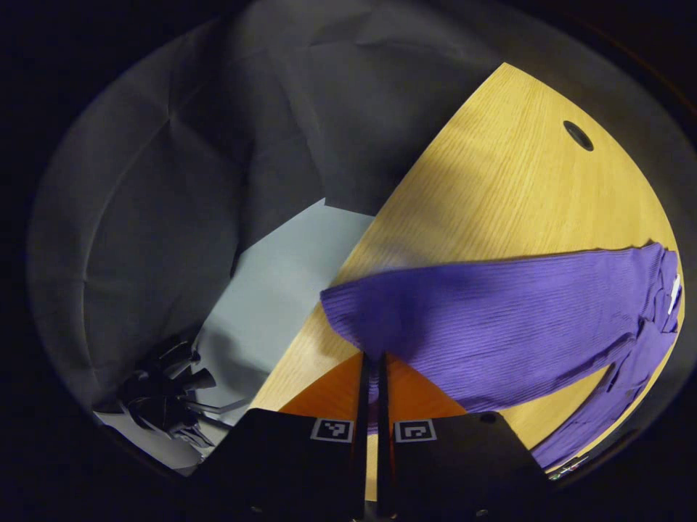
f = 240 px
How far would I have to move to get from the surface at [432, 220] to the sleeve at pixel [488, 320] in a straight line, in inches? 3 in
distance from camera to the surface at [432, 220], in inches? 5 in
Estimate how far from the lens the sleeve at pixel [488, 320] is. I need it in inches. 5 in
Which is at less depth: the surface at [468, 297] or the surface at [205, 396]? the surface at [468, 297]
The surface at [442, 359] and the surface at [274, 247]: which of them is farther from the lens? the surface at [274, 247]
